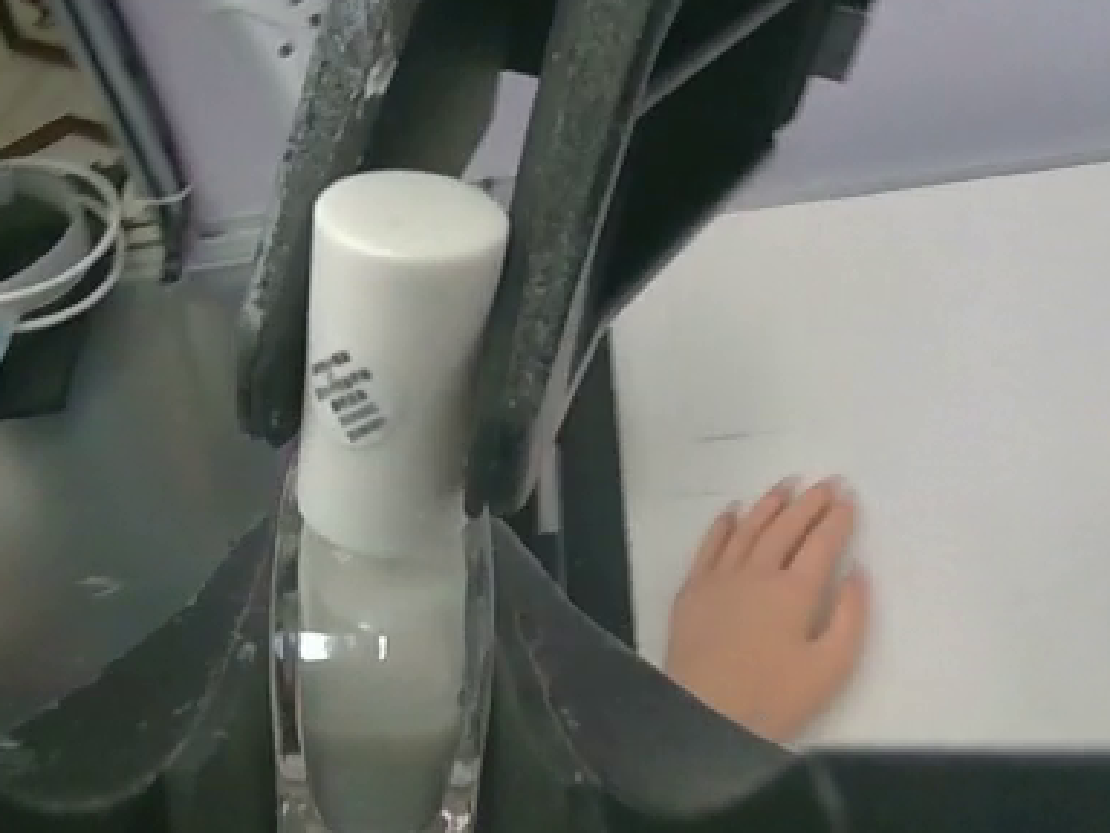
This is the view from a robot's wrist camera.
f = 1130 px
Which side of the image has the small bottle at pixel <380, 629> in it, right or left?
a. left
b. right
a
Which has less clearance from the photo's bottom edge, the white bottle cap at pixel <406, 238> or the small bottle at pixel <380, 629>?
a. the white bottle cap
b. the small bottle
b
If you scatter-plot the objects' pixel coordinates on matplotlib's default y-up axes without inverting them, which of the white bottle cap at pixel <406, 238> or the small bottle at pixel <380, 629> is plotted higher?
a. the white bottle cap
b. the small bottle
b
